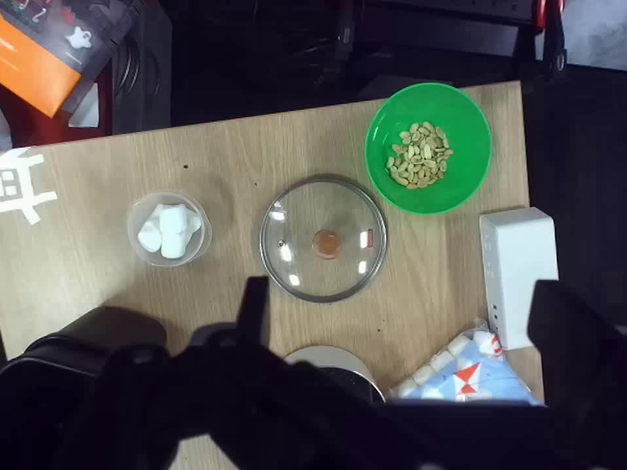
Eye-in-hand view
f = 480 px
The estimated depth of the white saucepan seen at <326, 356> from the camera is 63.2 cm.
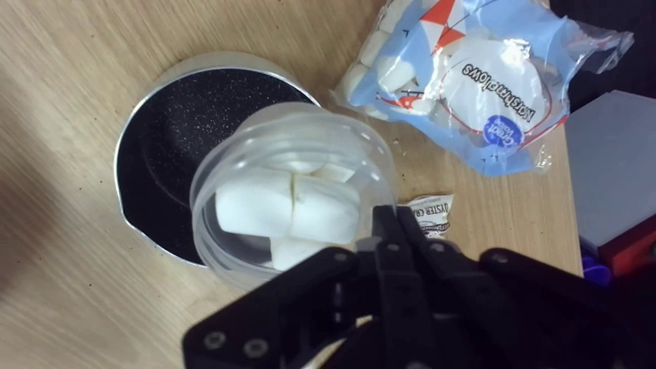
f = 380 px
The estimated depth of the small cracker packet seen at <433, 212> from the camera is 42.3 cm.
